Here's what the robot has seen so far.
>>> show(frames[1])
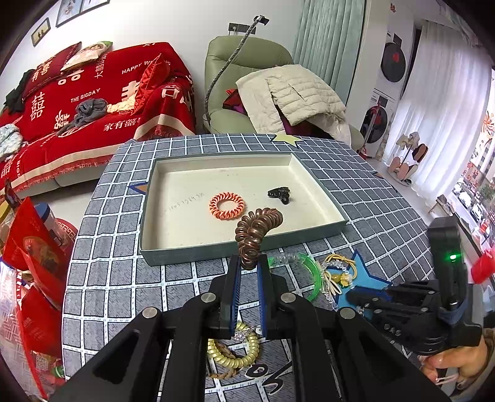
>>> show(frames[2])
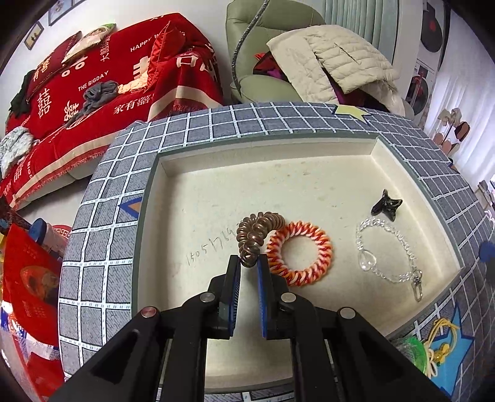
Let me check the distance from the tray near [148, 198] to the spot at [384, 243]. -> about 9 inches
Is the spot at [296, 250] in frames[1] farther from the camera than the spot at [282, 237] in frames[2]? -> yes
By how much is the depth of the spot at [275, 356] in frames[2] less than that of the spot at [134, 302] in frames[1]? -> 3 inches
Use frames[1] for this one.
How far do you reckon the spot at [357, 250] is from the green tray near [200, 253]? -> about 9 inches
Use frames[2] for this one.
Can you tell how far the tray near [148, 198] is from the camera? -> about 6 inches
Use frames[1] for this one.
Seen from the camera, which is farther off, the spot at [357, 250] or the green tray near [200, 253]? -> the spot at [357, 250]
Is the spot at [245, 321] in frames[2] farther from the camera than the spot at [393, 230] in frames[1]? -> no
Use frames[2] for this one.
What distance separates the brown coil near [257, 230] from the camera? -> about 5 inches
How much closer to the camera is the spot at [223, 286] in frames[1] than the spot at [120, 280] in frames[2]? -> 2 inches
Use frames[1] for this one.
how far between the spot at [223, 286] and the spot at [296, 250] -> about 7 inches
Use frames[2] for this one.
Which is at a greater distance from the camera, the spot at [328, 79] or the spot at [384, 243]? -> the spot at [328, 79]
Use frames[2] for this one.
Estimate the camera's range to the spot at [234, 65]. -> about 23 inches
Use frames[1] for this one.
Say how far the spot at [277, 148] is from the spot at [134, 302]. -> about 18 inches
